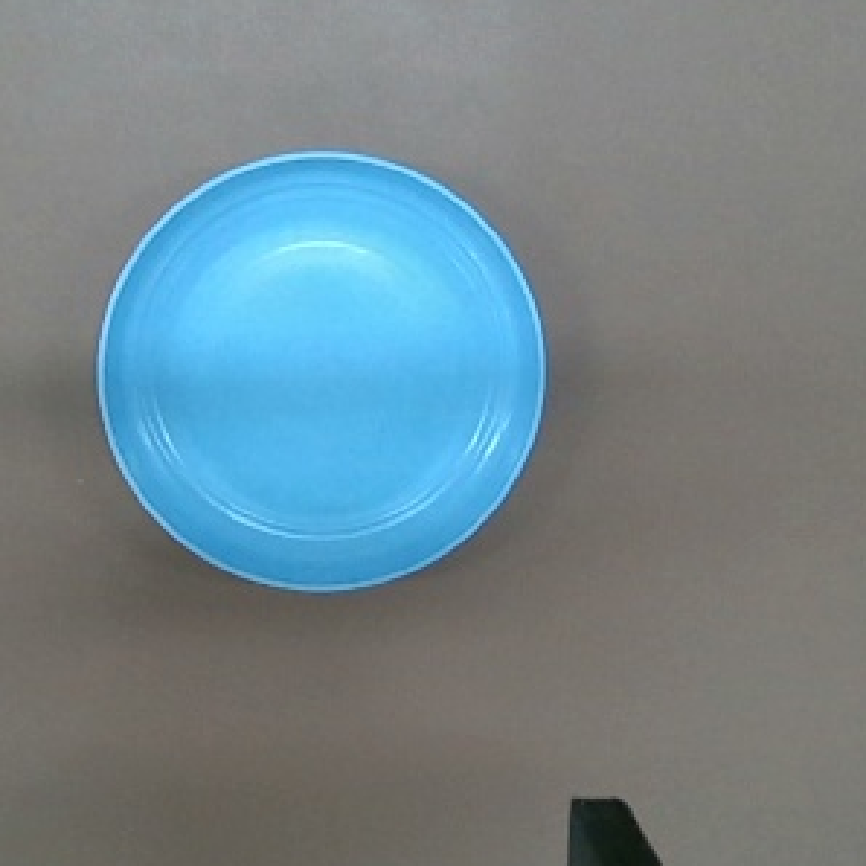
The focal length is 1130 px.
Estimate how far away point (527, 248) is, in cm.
51.2
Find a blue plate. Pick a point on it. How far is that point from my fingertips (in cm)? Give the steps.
Where the fingertips would meet: at (240, 825), depth ≈ 16.4 cm
Blue plate: at (324, 373), depth ≈ 51.7 cm
Forward = object depth − fingertip depth = 51.7 − 16.4 = 35.3 cm
Right of the fingertips ≈ 1.6 cm
Down from the fingertips ≈ -7.4 cm
Total distance = √(forward² + right² + down²) = √(35.3² + 1.6² + (-7.4)²) = 36.1 cm
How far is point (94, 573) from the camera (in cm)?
54.0
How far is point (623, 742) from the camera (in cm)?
56.3
